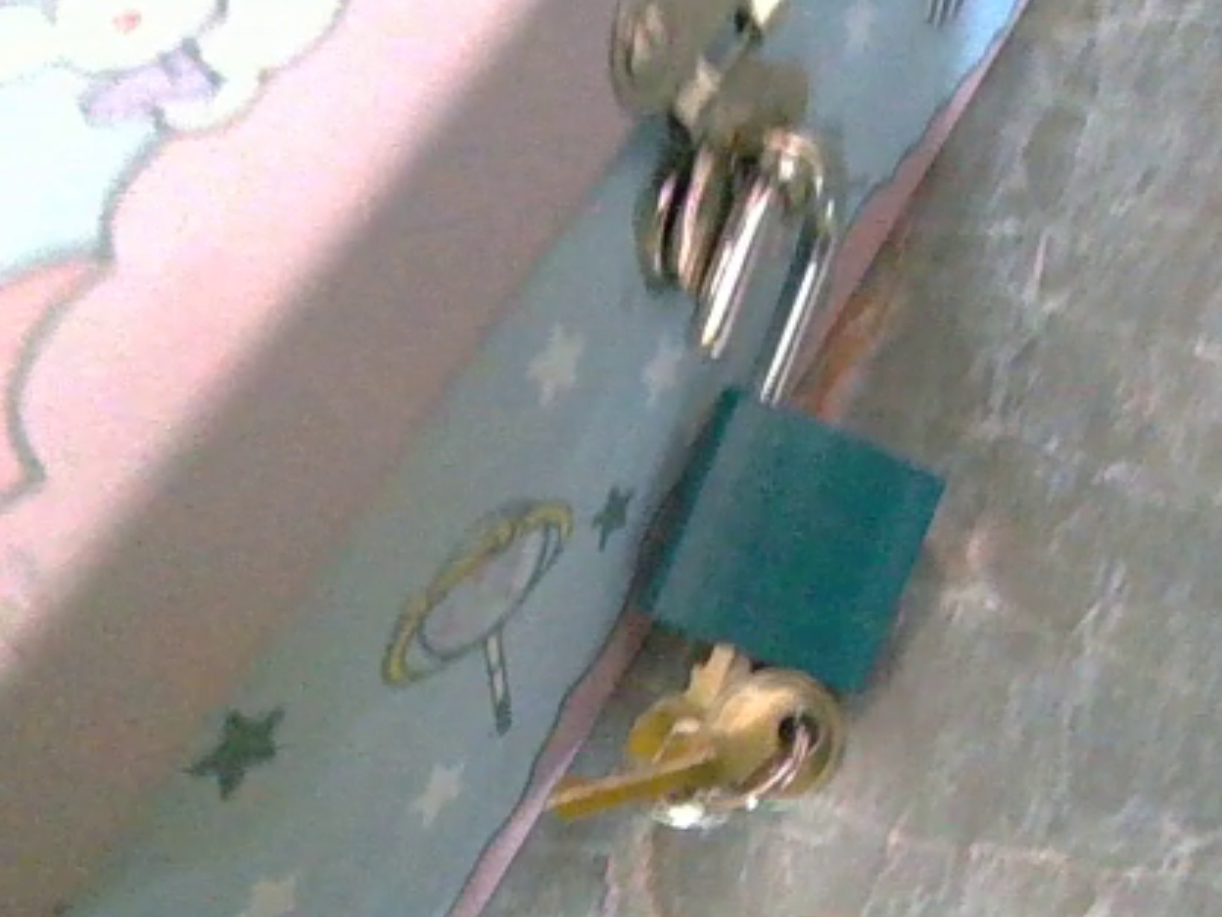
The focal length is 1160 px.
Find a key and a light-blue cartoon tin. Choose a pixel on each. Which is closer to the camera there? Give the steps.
Key: at (691, 756), depth: about 11.6 cm
Light-blue cartoon tin: at (236, 418), depth: about 6.0 cm
Compare the depths: 6.0 < 11.6
Closer: light-blue cartoon tin
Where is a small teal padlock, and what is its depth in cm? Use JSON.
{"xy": [794, 551], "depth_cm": 11.6}
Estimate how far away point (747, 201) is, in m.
0.098
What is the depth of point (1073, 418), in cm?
13.4
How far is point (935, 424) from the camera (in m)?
0.136
